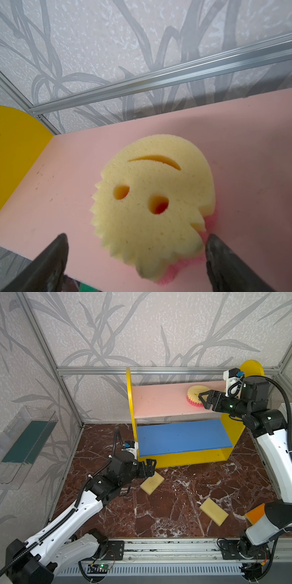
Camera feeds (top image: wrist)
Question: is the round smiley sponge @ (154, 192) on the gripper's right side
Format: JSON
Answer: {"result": true}

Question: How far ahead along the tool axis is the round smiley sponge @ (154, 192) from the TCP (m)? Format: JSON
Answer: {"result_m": 0.024}

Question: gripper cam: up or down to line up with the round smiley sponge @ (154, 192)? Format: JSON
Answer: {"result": "up"}

